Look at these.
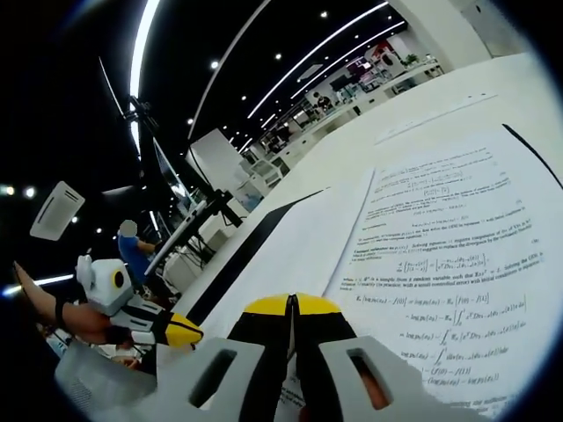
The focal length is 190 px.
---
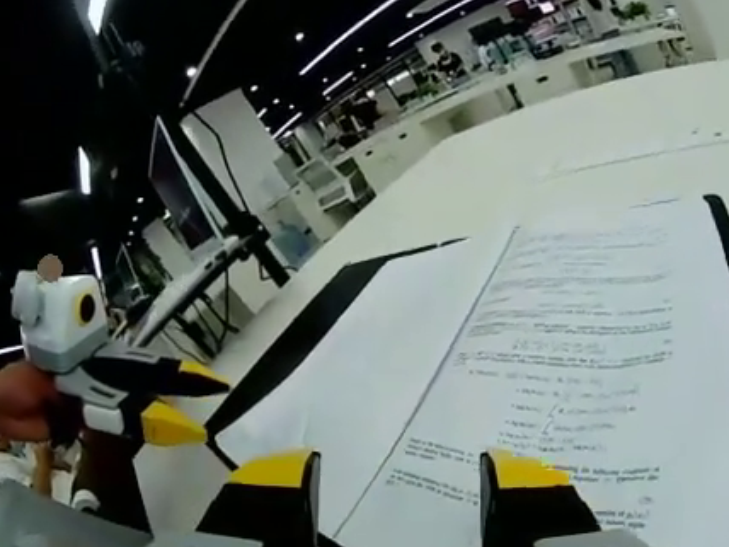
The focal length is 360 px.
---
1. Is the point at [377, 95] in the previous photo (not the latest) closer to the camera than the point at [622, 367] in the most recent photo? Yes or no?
No.
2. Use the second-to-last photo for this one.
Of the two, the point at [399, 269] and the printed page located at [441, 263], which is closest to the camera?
printed page located at [441, 263]
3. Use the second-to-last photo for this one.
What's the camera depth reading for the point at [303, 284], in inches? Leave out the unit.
6.1
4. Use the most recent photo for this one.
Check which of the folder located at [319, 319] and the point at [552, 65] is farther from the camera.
point at [552, 65]
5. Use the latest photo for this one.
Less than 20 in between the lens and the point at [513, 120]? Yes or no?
No.
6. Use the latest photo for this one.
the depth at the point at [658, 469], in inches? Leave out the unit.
3.5
